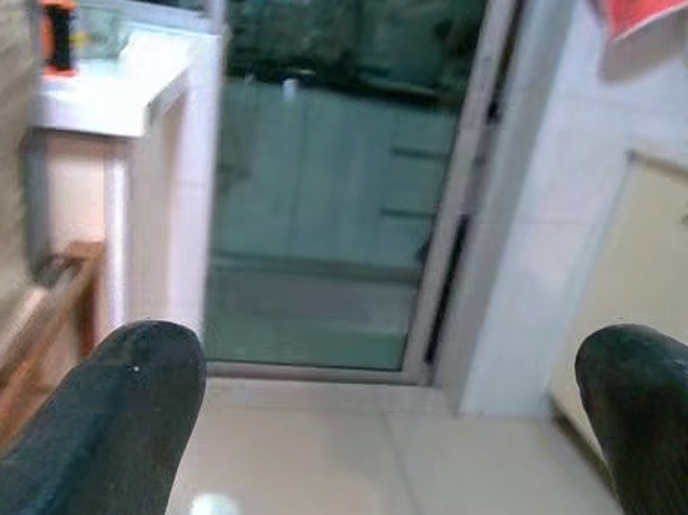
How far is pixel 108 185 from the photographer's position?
666 mm

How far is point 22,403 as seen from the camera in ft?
1.41

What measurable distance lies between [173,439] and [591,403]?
66 mm

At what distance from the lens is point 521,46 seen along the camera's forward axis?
122.9cm

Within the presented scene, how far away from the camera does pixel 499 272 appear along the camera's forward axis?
1280 mm

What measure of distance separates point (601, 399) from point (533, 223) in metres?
1.21

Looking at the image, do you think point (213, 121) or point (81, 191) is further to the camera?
point (213, 121)

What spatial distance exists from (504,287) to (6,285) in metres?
1.06

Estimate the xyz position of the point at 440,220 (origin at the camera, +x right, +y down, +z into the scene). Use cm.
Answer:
(21.7, -8.2, 138.1)

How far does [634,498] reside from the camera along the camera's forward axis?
0.08 metres

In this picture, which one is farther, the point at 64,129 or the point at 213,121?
the point at 213,121

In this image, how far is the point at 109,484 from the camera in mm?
65

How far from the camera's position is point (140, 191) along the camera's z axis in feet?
2.27

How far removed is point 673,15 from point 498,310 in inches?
25.29

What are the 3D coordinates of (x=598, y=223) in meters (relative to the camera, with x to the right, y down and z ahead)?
(0.525, -0.069, 1.255)

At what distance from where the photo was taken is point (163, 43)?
1.03m

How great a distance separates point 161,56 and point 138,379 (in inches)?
40.72

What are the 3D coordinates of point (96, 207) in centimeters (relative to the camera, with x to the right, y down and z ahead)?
(-27.5, -5.5, 67.2)

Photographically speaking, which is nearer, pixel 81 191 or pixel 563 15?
pixel 81 191

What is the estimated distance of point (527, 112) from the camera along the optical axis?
1231mm

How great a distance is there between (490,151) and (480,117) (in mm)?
76
